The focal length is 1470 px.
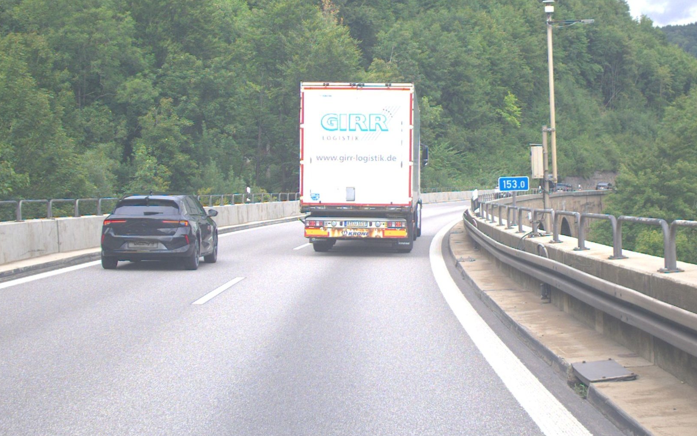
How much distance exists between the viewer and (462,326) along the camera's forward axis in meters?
16.6

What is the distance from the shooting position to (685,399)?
9781 mm

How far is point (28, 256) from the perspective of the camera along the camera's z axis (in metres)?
27.1

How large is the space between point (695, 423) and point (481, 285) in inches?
562

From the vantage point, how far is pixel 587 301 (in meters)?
15.6

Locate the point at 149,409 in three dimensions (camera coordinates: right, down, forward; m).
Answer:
(-1.39, 1.32, 10.25)

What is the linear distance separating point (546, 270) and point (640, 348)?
5502 mm

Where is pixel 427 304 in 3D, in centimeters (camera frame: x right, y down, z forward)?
(105, 114, 1958)

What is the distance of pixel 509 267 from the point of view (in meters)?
25.9

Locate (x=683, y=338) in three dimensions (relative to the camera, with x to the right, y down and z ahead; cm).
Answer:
(230, 82, 1009)

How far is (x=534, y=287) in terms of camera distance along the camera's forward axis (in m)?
20.8

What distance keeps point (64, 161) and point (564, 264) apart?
3061 centimetres

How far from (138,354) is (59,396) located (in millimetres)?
2722

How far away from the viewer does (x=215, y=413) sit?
10.0 metres

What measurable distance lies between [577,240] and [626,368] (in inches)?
278

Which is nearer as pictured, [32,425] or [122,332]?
[32,425]

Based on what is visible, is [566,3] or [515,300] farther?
[566,3]

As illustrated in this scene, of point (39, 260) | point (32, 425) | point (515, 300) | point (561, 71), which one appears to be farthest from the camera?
point (39, 260)

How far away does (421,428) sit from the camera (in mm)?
9506

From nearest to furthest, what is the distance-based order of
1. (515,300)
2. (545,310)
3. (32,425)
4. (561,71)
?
1. (32,425)
2. (545,310)
3. (515,300)
4. (561,71)

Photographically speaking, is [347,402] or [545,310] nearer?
[347,402]

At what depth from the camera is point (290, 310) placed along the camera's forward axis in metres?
18.2

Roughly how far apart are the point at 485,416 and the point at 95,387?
3170 millimetres
